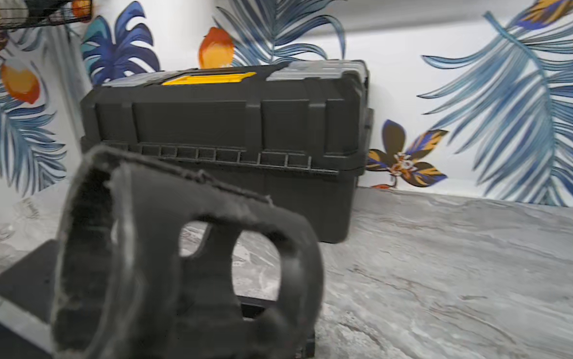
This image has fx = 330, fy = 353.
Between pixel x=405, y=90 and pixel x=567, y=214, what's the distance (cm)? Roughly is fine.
25cm.
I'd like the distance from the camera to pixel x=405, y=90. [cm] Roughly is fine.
54cm.
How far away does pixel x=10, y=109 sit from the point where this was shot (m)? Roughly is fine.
0.57m.
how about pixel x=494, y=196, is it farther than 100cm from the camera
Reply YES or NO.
NO.
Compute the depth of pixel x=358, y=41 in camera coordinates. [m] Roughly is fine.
0.53m.
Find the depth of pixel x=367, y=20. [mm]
516mm.
